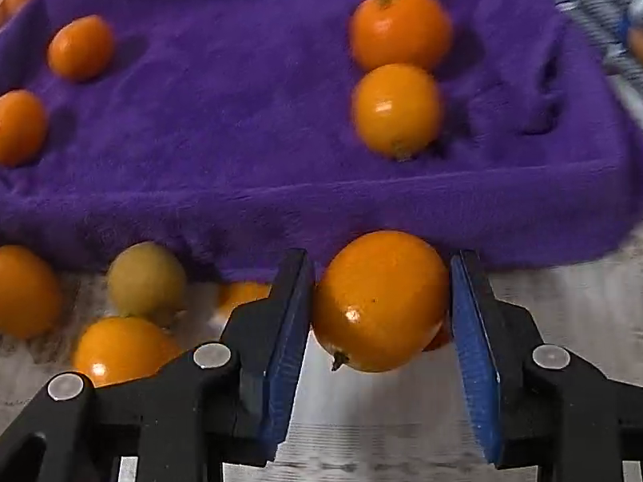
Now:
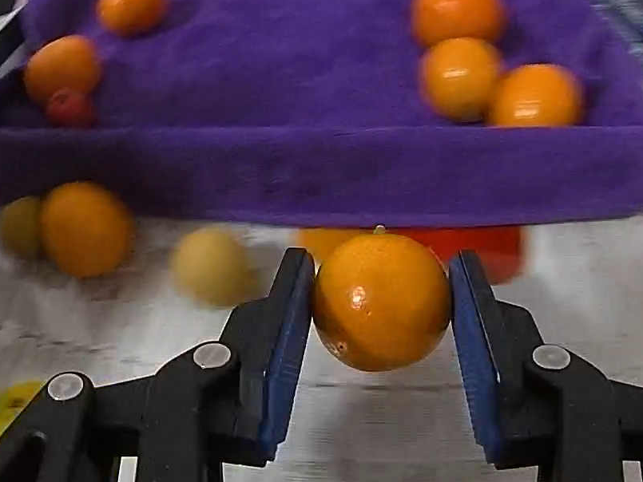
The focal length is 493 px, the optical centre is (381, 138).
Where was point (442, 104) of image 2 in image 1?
[374, 140]
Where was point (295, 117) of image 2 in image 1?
[226, 165]
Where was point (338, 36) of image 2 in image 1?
[279, 66]
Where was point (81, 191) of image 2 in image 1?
[12, 260]
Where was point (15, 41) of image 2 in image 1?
out of view
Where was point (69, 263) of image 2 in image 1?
[10, 330]
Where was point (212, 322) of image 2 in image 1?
hidden
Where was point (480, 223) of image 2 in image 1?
hidden
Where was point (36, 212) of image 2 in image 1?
out of view
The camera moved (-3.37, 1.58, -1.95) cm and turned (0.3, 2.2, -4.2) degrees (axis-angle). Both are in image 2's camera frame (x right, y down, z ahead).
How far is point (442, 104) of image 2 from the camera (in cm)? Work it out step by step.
Match in image 1: (374, 140)
Lens distortion: small
Without the rotation = (374, 140) rotated by (-0.3, -2.2, 4.2) degrees = (355, 141)
Parallax in x = 355 - 442 = -87 px
Pixels from centre = 355 - 381 = -26 px
Depth = (focal length * move right - pixels from centre * move ahead) / parallax = (493 * (-3.37) - (-26) * (-1.95)) / (-87) = (-1661.41 - 50.7) / (-87) = -1712.11 / (-87) = 19.7 cm
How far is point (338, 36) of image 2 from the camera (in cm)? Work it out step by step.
Match in image 1: (279, 66)
Lens distortion: small
Without the rotation = (279, 66) rotated by (-0.3, -2.2, 4.2) degrees = (265, 60)
Parallax in x = 265 - 338 = -73 px
Pixels from centre = 265 - 381 = -116 px
Depth = (focal length * move right - pixels from centre * move ahead) / parallax = (493 * (-3.37) - (-116) * (-1.95)) / (-73) = (-1661.41 - 226.2) / (-73) = -1887.61 / (-73) = 25.9 cm
